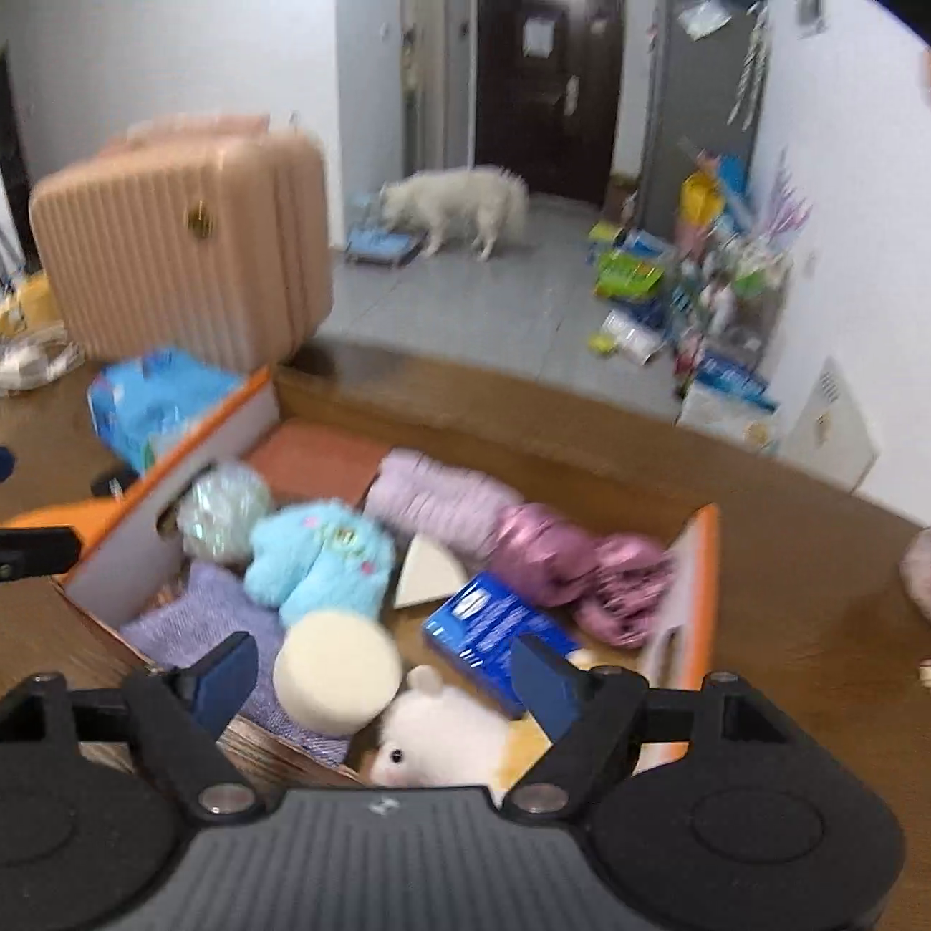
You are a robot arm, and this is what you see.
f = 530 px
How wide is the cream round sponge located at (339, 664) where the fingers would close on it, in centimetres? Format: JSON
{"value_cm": 5.9}
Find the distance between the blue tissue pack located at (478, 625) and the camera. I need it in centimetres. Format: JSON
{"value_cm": 28.8}
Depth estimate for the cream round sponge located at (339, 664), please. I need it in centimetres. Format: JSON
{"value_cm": 25.2}
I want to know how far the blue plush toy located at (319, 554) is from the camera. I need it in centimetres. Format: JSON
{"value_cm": 31.0}
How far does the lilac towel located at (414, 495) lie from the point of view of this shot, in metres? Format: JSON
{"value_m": 0.340}
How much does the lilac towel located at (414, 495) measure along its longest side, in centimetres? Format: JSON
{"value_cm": 8.2}
